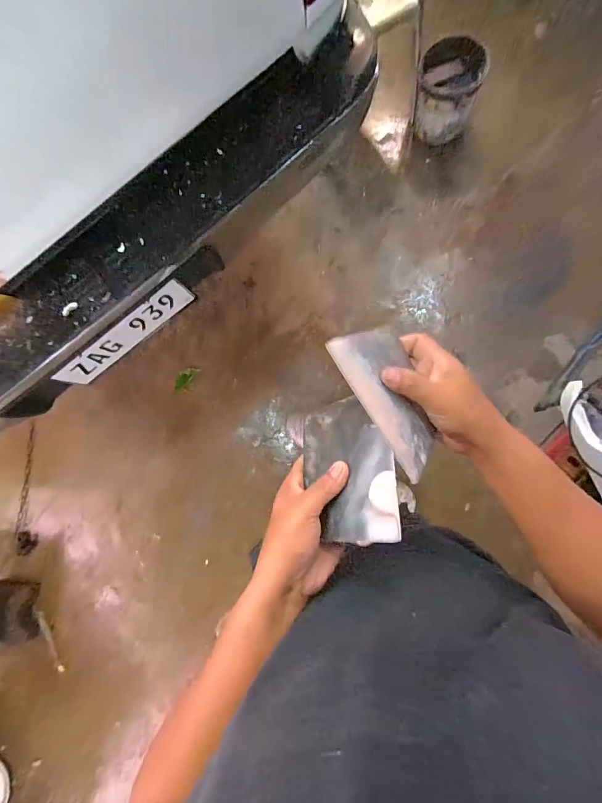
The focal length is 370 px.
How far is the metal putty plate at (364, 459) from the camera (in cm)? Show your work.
Opposite edges: (345, 398), (360, 546)
True span: about 14.0 cm
Span in the image = sqrt((360 - 345)^2 + (546 - 398)^2) = 149 px
Depth = focal length * true span / span in the image = 370 * 14.0 / 149 = 34.8 cm
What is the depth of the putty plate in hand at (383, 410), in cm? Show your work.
Opposite edges: (329, 340), (418, 483)
True span: about 16.2 cm
Span in the image = sqrt((418 - 329)^2 + (483 - 340)^2) = 168 px
Depth = focal length * true span / span in the image = 370 * 16.2 / 168 = 35.7 cm
